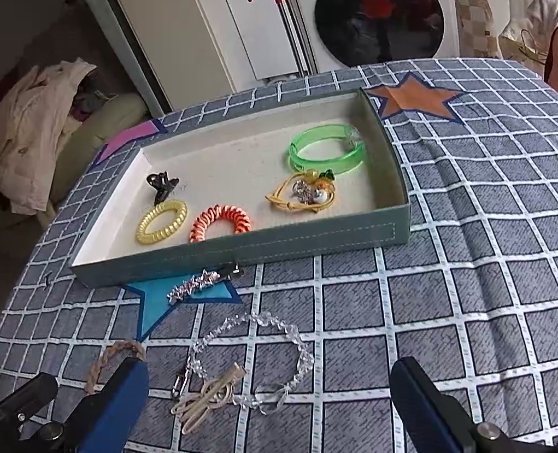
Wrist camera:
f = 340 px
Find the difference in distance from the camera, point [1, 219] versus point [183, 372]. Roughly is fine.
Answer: about 82 cm
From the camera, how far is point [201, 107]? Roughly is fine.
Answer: about 53 cm
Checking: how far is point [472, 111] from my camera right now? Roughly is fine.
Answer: about 33 cm
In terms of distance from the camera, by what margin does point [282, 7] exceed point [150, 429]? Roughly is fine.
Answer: about 76 cm
